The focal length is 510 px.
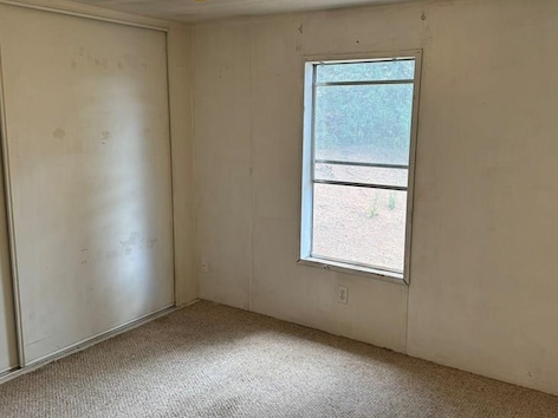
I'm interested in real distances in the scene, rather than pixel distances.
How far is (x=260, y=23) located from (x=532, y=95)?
1.87 m

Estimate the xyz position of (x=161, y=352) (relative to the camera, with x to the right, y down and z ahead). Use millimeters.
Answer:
(-765, 935, 3399)

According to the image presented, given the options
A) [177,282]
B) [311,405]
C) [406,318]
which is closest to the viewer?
[311,405]

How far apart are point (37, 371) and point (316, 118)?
93.4 inches

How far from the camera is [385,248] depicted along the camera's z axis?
3414 millimetres

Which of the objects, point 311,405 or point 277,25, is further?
point 277,25

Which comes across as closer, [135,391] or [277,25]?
[135,391]

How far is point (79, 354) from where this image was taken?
3.35 metres

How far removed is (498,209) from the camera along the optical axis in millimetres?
2903

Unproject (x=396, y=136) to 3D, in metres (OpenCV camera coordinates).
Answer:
(0.75, -0.46, 3.23)

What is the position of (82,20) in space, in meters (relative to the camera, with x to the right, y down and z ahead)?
(-1.23, -1.18, 3.22)

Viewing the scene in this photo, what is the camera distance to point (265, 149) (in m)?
3.74

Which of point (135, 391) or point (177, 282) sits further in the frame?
point (177, 282)

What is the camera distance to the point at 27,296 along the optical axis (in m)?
3.14

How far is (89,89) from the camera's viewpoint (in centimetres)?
332

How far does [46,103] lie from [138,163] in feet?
2.56

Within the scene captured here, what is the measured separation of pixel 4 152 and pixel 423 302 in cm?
264

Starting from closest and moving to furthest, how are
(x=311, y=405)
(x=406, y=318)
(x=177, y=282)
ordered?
(x=311, y=405) → (x=406, y=318) → (x=177, y=282)

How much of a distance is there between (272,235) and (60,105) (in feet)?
5.46

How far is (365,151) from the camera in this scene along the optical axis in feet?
11.1

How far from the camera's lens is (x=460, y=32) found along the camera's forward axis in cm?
288

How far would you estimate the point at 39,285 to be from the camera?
3197 millimetres

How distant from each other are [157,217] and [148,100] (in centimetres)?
87
